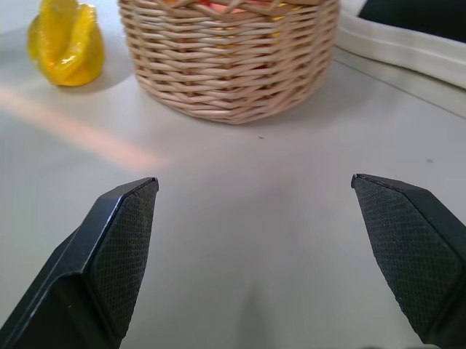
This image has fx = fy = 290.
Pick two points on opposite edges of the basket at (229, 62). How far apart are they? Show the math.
Physical size ≈ 17.1 cm
Edge pixels: (133, 62), (329, 62)
Apparent size = 329 - 133 = 196 px
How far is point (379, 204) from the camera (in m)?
0.086
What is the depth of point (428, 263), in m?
0.064
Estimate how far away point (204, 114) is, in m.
0.232
